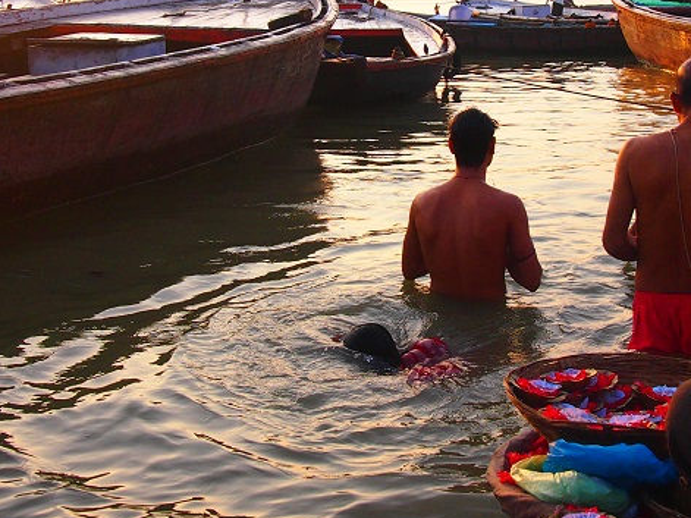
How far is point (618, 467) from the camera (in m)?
3.27
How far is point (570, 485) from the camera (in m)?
3.20
